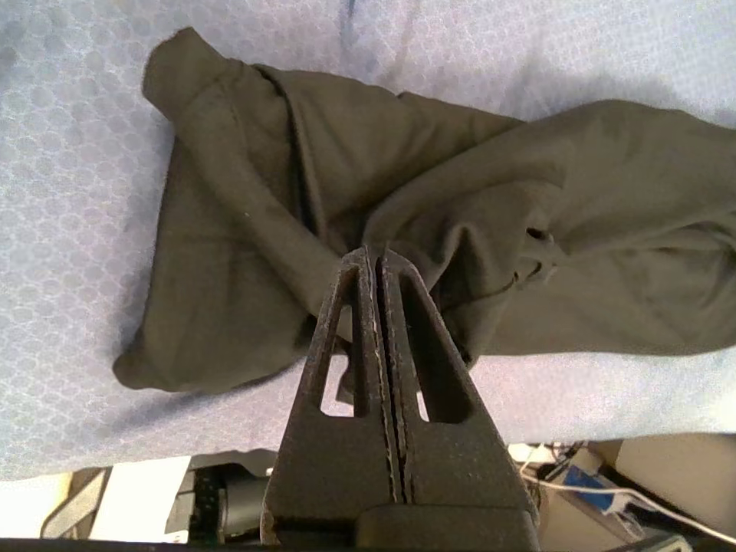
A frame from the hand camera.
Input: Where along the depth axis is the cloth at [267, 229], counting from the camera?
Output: About 18.3 cm from the camera.
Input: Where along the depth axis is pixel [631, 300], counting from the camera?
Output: About 38.5 cm from the camera.
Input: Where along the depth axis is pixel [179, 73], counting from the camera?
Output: About 16.6 cm from the camera.
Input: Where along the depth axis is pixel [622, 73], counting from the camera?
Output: About 34.8 cm from the camera.
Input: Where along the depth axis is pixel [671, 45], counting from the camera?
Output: About 36.5 cm from the camera.
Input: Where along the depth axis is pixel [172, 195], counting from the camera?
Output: About 19.3 cm from the camera.
